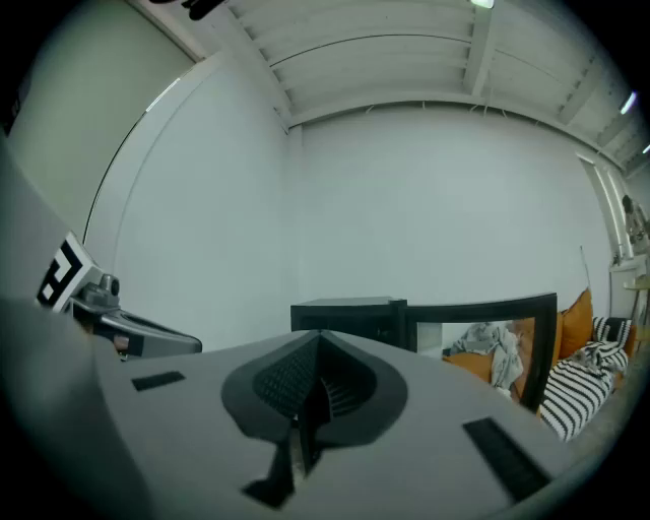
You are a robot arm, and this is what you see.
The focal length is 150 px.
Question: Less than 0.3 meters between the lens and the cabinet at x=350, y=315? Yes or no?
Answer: no

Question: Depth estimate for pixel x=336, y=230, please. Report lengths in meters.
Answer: Approximately 0.985 meters.

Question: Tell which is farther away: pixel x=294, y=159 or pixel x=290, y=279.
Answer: I think pixel x=294, y=159.

